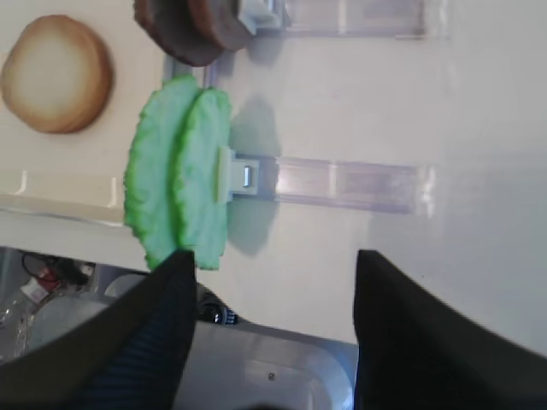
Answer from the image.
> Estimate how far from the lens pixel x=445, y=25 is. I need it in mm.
Estimated at 290mm.
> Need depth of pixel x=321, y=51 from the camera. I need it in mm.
I'd estimate 310mm.
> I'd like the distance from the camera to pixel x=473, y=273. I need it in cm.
Its depth is about 28.3cm.
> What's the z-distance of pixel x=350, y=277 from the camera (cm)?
The depth is 30.3cm.
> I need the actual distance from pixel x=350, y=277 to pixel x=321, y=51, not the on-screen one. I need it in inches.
They're about 6.6in apart.
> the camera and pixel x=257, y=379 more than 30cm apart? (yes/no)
Yes
